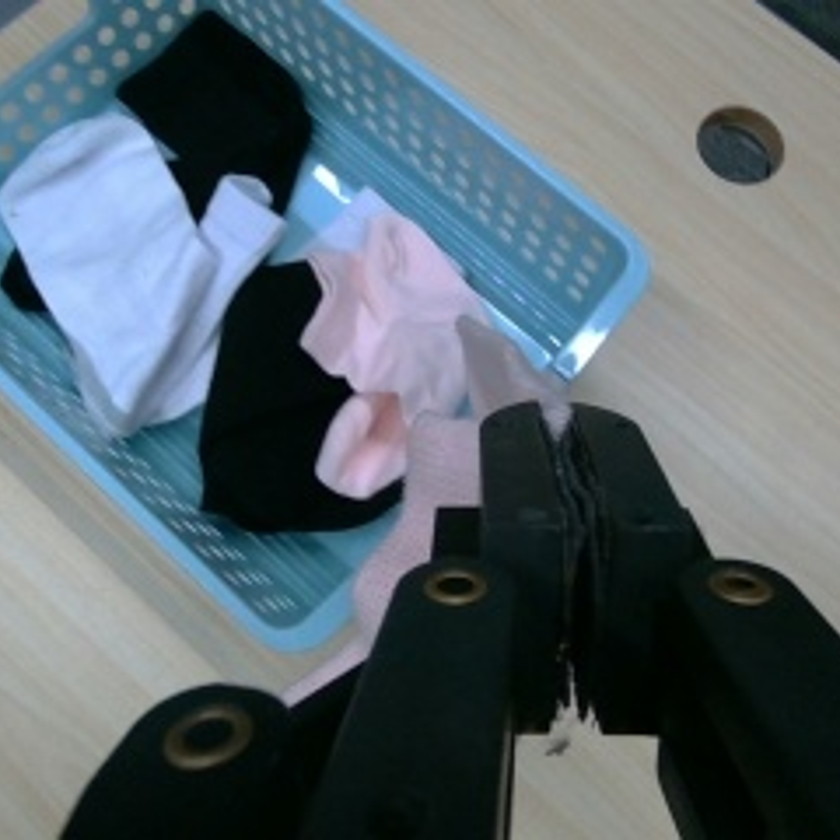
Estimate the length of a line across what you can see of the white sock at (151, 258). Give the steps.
Actual size ≈ 11.6 cm
Edges: (45, 307), (268, 205)
Apparent size = √((268 − 45)² + (307 − 205)²) = 245 px
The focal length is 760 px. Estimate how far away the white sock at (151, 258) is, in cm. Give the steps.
Depth = focal length × actual size ÷ apparent size = 760 × 11.6 ÷ 245 = 36.0 cm
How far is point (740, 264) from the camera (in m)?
0.40
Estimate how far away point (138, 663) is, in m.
0.34
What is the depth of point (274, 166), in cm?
38.3
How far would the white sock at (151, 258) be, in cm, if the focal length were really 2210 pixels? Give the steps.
Depth = focal length × actual size ÷ apparent size = 2210 × 11.6 ÷ 245 = 104.6 cm
